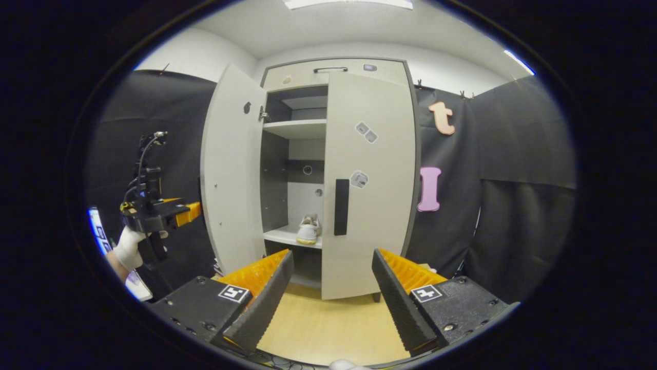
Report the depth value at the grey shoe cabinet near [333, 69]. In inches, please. 16.7 inches
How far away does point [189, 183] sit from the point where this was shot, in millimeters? 607 millimeters
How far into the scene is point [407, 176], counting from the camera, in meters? 0.413 meters
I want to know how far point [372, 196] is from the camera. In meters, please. 0.411 meters
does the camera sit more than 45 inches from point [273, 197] no
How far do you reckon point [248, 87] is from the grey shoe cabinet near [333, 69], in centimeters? 29.4 centimeters
